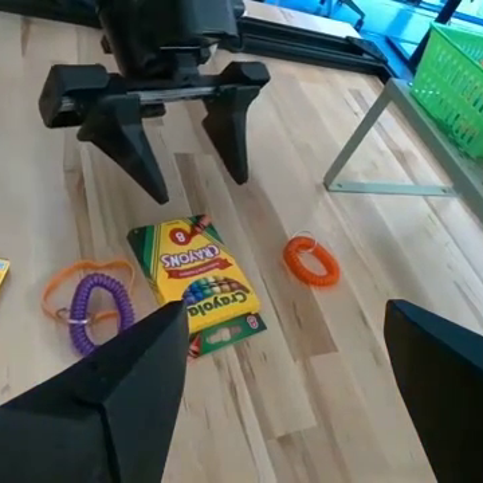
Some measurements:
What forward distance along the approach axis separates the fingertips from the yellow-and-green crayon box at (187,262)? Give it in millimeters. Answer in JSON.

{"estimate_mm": 217}

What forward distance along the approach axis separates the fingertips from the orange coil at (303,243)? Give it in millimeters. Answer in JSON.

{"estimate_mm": 283}

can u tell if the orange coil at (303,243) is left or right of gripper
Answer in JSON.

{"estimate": "right"}

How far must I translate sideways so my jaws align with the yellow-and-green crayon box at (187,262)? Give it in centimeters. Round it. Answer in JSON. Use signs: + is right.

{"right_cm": -6}

